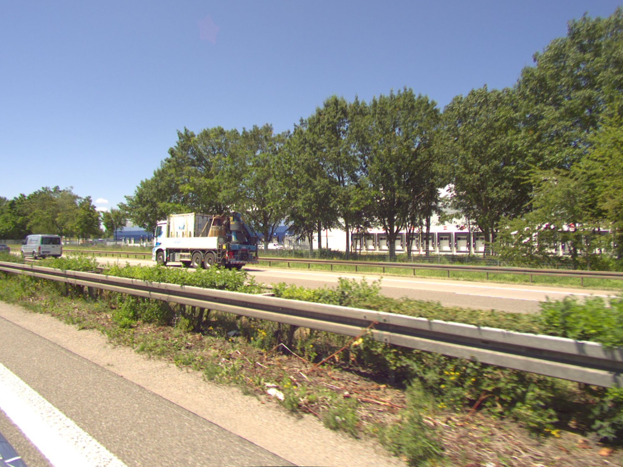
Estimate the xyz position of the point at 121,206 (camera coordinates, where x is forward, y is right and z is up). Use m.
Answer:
(71.26, -35.83, 5.04)

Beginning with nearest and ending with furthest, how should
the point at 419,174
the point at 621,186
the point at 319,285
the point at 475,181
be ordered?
the point at 319,285
the point at 621,186
the point at 475,181
the point at 419,174

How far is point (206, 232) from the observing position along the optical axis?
81.4 feet

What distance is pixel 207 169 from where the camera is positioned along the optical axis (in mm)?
60773

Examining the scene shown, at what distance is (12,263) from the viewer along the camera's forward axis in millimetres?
11879

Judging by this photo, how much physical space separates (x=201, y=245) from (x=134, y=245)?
2083 inches

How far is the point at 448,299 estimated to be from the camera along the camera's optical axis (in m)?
11.7

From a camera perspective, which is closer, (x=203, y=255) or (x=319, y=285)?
(x=319, y=285)

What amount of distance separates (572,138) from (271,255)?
22109 millimetres

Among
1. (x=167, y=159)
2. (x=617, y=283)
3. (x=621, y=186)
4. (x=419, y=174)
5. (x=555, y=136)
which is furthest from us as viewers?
(x=167, y=159)

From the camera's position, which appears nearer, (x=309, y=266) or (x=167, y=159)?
(x=309, y=266)

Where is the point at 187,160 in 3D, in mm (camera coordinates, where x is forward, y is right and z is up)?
(59336, -19365, 11120)

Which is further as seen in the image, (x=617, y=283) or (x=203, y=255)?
(x=203, y=255)

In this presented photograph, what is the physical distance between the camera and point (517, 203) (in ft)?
153

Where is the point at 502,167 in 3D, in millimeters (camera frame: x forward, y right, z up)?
(31966, 15219, 5122)

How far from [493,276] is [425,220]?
102ft

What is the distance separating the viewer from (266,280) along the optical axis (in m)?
17.3

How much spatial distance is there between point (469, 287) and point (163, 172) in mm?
56095

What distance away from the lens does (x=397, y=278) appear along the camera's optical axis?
818 inches

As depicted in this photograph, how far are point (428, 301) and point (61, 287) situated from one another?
994 cm

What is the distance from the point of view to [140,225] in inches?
2868

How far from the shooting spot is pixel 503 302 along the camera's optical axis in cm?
1121

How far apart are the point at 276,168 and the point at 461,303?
38264mm
